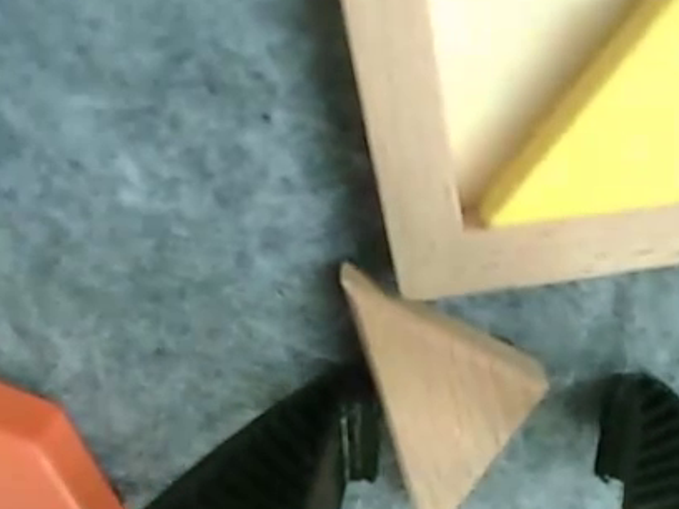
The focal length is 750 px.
From the lens, the small plain-wood triangle @ <446, 395> is about 0.107 m away.
The spot at <145, 405> lies at roughly 0.121 m from the camera.
From where the picture was taken, the spot at <182, 157> is about 0.104 m away.
The distance from the spot at <137, 178> to the small plain-wood triangle @ <446, 395> is 0.052 m.
From the viewpoint of this photo, the spot at <485, 185> is 0.098 m away.
